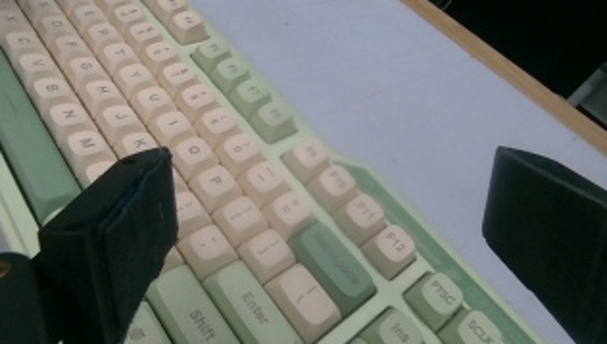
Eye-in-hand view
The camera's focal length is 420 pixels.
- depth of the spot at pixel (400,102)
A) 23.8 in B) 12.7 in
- B
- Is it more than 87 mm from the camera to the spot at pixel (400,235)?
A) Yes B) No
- A
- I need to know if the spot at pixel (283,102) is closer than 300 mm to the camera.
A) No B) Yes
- B
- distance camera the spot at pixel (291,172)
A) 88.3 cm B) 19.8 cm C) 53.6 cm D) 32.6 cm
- B
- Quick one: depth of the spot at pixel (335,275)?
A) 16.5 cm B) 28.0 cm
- A
